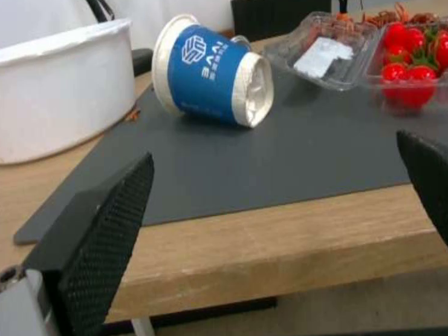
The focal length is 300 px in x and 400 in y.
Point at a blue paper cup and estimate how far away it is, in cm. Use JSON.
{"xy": [210, 72], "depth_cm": 29.3}
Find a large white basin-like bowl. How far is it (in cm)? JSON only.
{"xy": [43, 87], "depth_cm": 31.2}
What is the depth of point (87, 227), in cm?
7.9
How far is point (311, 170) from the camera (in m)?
0.227
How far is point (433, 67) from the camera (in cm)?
30.6
